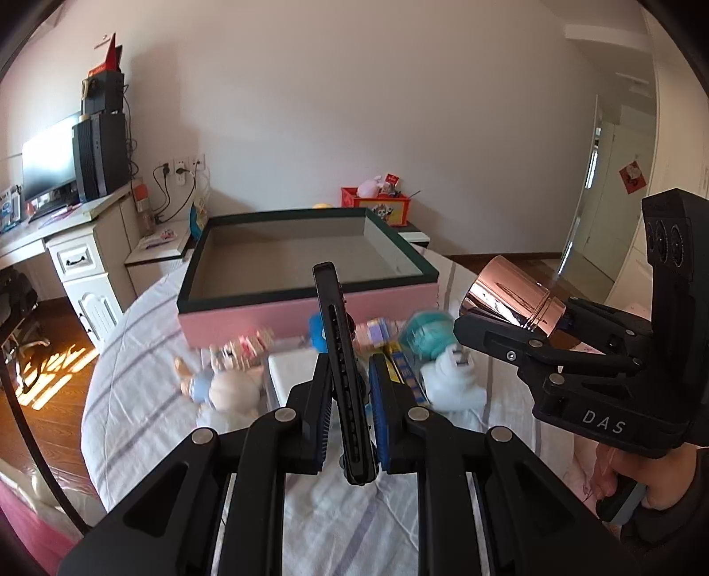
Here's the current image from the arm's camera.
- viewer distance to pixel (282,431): 7.2 cm
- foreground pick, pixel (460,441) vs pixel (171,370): pixel (460,441)
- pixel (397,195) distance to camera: 142.3 cm
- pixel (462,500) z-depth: 4.5 cm
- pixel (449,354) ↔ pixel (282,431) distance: 17.0 cm
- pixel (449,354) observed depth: 20.7 cm
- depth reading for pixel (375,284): 27.7 cm
